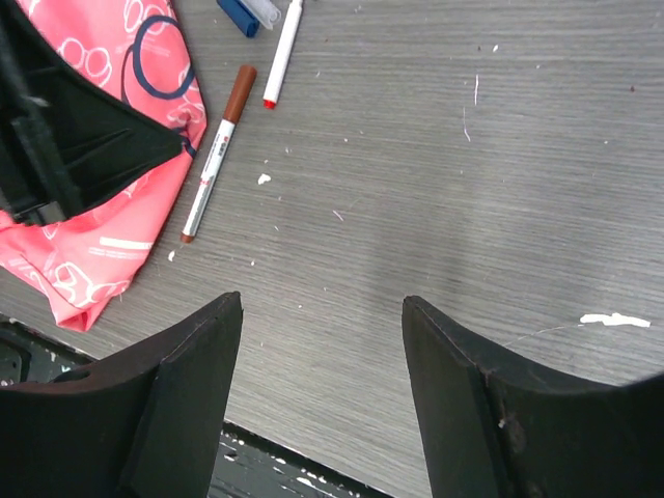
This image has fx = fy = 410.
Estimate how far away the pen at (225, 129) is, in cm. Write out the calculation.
Real size ≈ 14.2 cm
Endpoints: (183, 242), (250, 66)
Size in the image = √((250 - 183)² + (242 - 66)²) = 188 px
Depth = focal length · real size / size in the image = 410 · 14.2 / 188 = 31.0 cm
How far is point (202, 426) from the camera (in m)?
0.106
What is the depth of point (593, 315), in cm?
22.2
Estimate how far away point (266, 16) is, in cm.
28.7
